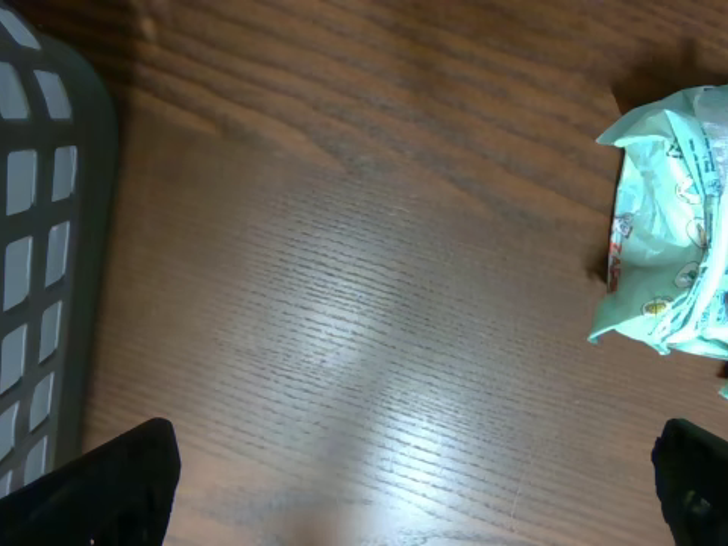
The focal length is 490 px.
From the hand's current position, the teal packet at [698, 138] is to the right.
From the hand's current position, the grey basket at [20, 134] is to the left.
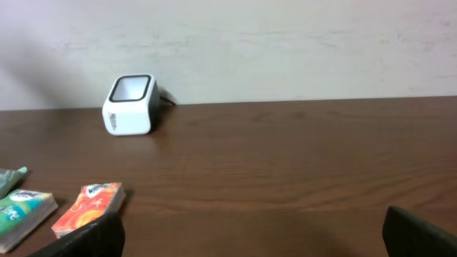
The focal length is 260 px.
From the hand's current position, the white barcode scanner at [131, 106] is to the left.
